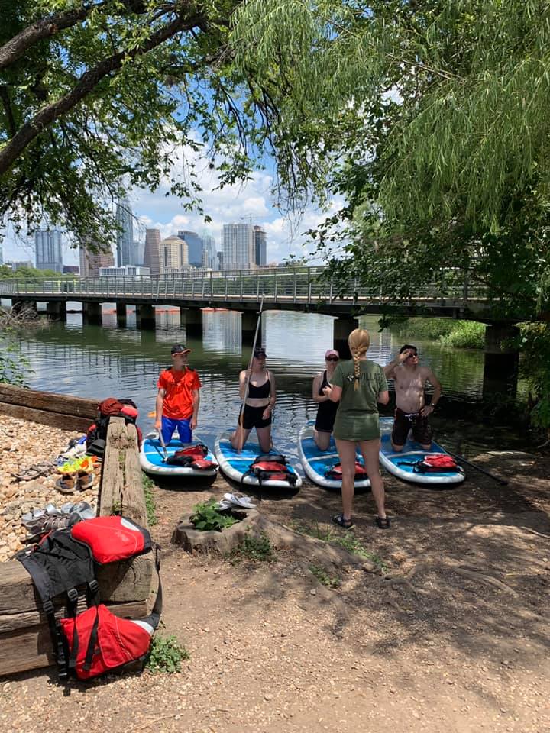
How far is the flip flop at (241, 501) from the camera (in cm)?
472.3
